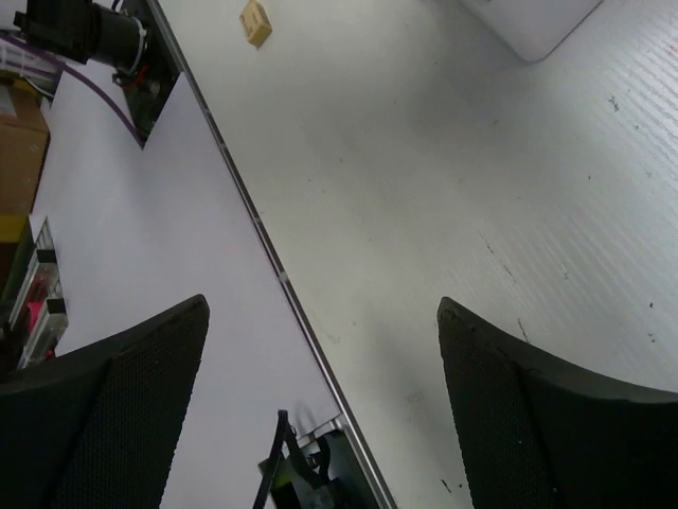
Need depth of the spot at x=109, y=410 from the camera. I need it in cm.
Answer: About 8.7 cm.
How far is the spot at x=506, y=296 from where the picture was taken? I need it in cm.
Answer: About 23.7 cm.
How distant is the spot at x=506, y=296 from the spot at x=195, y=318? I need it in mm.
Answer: About 175 mm.
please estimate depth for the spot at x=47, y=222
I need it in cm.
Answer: About 81.4 cm.
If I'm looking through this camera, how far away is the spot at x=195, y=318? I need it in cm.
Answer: About 13.7 cm.
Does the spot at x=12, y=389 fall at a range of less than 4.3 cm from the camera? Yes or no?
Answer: No.
